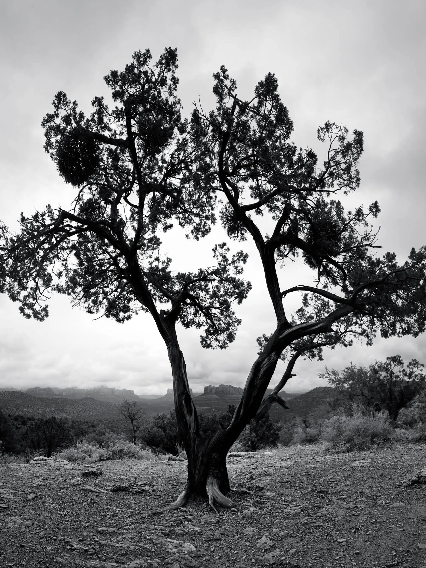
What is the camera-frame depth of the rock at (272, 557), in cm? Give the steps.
Edge pixels: (261, 560), (280, 554)
True size across the view ≈ 28.3 cm
Apparent size = √((280 - 261)² + (560 - 554)²) = 20 px
Focal length ≈ 380 px
Depth = focal length · true size / apparent size = 380 · 28.3 / 20 = 537.7 cm
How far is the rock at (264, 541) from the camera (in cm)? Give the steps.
Edge pixels: (256, 548), (269, 537)
True size across the view ≈ 24.3 cm
Apparent size = √((269 - 256)² + (548 - 537)²) = 17 px
Depth = focal length · true size / apparent size = 380 · 24.3 / 17 = 543.2 cm
